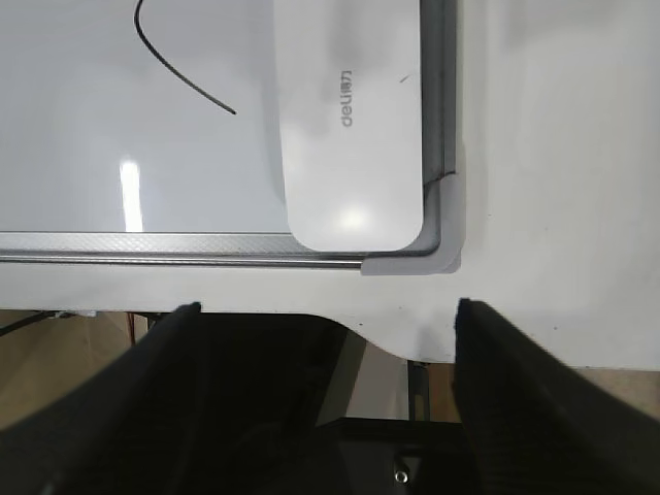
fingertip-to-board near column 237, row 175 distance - 14.9 centimetres
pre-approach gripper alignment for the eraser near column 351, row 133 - 1.2 centimetres right; 2.3 centimetres up
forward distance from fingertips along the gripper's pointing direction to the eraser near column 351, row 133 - 10.5 centimetres
